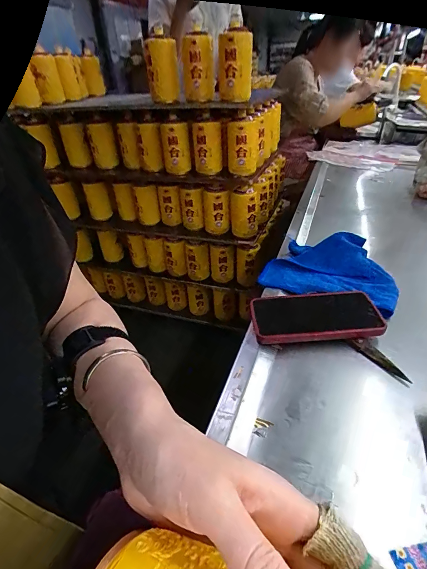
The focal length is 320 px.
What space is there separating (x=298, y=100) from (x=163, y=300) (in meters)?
1.02

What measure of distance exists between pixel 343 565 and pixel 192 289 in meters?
1.15

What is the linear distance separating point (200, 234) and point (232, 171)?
0.25 meters

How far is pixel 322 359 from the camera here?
1.326 ft

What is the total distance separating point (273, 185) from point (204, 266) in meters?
0.40

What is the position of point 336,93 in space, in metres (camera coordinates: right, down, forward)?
(0.674, -1.050, 1.761)

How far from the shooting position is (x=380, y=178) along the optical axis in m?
1.08

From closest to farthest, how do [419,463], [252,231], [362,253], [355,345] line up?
[355,345], [362,253], [419,463], [252,231]

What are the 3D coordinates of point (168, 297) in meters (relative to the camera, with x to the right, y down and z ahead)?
(-0.194, 0.054, 1.390)

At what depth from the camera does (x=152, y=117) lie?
100.2 cm

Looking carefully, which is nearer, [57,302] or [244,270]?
[57,302]

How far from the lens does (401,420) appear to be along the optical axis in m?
0.66

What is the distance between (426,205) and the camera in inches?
37.34

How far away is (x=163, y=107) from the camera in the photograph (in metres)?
0.92

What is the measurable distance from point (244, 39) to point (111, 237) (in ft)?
2.77

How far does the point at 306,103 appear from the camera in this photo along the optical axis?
1.29 metres

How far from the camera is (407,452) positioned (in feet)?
2.17

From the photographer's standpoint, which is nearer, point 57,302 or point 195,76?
point 57,302

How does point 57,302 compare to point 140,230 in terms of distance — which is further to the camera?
point 140,230

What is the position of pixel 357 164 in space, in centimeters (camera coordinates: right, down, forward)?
(51.4, -42.9, 114.7)

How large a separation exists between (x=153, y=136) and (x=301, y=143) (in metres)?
0.78

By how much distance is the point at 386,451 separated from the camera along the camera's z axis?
2.240 feet

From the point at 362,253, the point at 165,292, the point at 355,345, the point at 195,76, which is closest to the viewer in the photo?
the point at 355,345
